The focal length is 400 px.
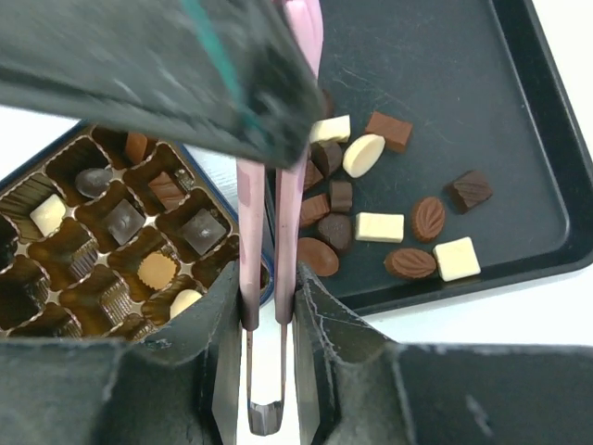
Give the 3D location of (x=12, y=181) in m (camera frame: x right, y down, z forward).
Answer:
(-0.206, -0.030, 0.276)

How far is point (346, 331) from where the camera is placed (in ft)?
0.272

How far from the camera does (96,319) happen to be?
29.2cm

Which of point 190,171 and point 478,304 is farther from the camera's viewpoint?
point 478,304

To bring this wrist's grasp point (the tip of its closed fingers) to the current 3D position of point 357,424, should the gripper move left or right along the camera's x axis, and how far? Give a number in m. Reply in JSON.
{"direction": "right", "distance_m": 0.018}

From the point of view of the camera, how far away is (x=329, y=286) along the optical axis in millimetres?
313

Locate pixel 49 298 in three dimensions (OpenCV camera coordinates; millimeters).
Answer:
(-171, 53, 264)

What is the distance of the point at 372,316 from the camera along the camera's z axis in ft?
1.016

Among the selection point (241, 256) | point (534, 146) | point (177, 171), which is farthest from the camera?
point (534, 146)

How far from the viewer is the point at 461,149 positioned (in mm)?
331

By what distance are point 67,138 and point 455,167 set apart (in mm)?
298

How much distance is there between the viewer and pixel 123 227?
0.303m

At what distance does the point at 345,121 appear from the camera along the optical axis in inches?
12.42

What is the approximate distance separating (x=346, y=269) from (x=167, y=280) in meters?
0.137

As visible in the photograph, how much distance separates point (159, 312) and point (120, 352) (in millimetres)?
269

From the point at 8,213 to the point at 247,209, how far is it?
0.279 m

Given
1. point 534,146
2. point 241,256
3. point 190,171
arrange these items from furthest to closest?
point 534,146, point 190,171, point 241,256

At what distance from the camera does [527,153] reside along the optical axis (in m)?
0.330

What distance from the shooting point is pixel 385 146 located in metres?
0.326

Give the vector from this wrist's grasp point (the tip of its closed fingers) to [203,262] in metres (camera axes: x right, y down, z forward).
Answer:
(-0.056, 0.011, 0.133)

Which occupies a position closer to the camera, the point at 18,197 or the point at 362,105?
the point at 18,197

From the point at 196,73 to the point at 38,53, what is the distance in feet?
0.070

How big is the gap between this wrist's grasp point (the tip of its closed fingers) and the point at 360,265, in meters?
0.178

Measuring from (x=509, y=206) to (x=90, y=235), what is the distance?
32.0 centimetres

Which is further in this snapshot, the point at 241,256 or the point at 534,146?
the point at 534,146

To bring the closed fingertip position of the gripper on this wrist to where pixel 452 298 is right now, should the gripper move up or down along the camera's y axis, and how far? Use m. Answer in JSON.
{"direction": "down", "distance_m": 0.040}

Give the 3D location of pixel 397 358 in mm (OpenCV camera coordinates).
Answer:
(8, 11, 34)
